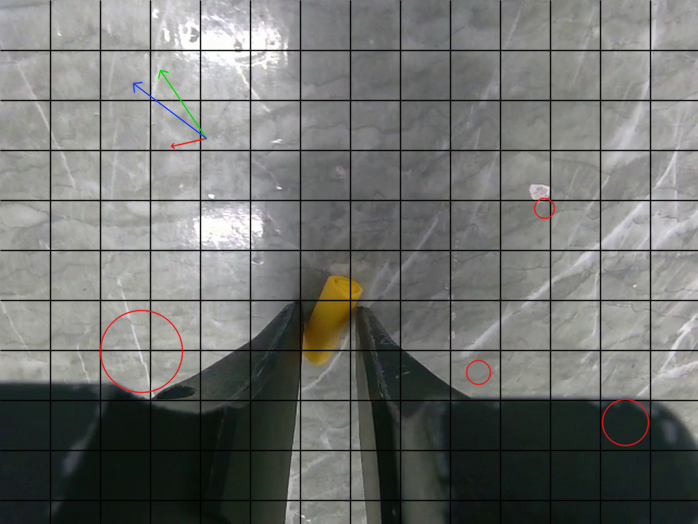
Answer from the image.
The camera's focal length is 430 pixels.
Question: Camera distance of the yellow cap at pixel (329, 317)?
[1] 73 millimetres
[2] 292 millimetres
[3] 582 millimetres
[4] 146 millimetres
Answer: [4] 146 millimetres

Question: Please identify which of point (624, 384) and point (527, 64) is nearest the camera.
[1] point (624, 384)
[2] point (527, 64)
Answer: [2] point (527, 64)

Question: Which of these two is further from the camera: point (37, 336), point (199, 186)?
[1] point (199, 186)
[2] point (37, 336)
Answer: [2] point (37, 336)

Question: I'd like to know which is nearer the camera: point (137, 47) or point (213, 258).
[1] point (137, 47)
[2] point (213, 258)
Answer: [1] point (137, 47)

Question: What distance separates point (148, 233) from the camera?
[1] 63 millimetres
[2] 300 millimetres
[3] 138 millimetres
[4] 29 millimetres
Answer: [3] 138 millimetres

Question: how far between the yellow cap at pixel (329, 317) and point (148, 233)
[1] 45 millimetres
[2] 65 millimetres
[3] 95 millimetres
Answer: [2] 65 millimetres

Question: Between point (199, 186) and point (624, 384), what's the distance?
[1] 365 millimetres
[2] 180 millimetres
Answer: [2] 180 millimetres

